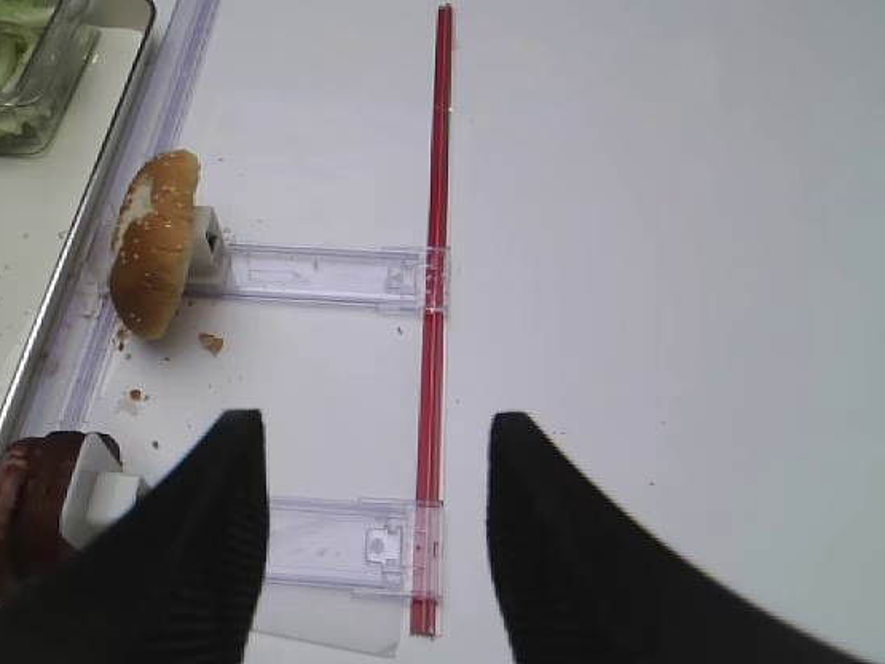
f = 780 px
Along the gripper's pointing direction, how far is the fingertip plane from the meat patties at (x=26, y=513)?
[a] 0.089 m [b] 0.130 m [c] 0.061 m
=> b
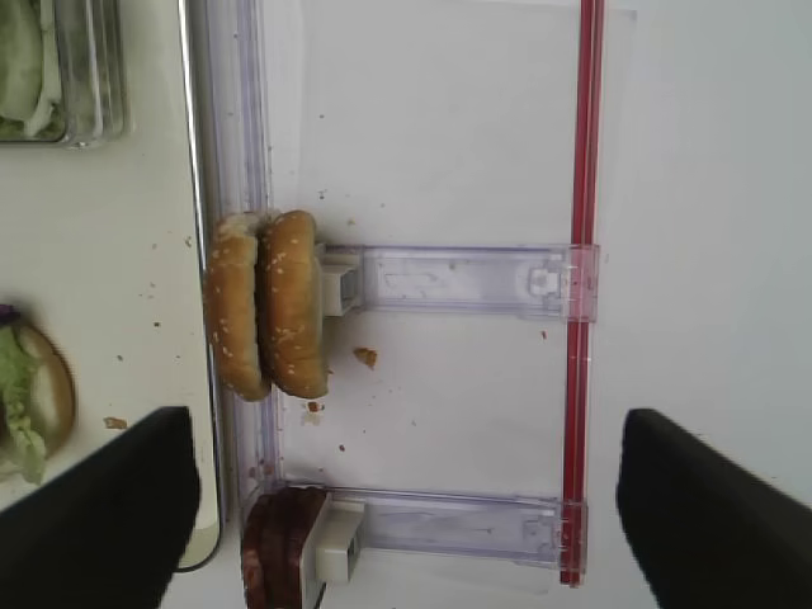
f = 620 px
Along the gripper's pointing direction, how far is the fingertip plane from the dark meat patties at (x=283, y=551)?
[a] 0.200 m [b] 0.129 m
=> b
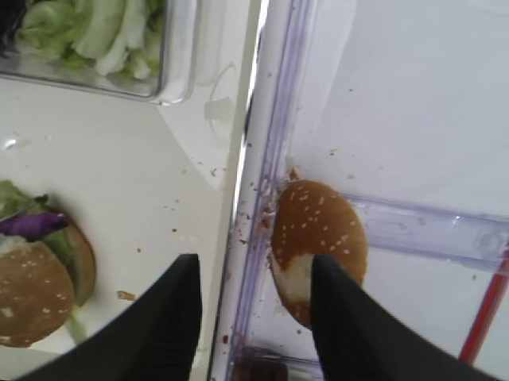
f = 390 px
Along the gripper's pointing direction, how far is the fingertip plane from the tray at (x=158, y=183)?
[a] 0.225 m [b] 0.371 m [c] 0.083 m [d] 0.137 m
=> d
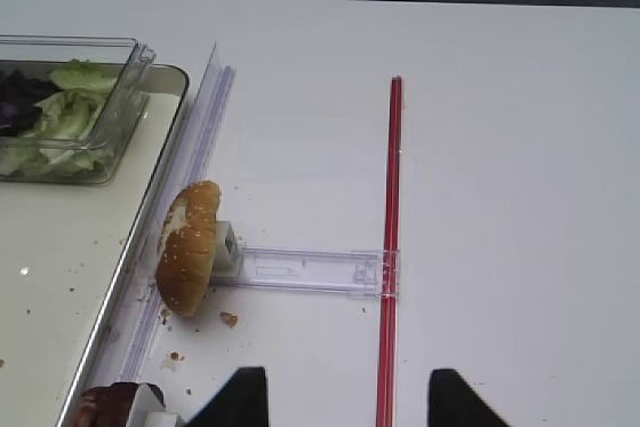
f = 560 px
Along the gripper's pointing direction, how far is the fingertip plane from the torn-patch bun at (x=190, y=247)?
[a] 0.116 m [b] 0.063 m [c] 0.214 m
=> c
